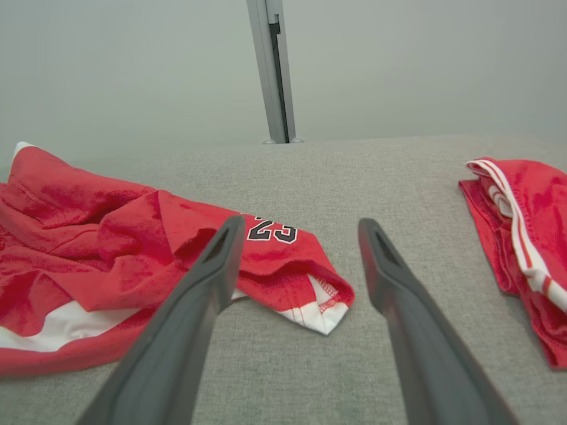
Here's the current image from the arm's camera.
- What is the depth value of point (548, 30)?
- roughly 48.2 centimetres
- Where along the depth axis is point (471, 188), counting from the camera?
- roughly 25.5 centimetres
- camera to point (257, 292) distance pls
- roughly 18.5 centimetres
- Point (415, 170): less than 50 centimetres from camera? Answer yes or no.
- yes
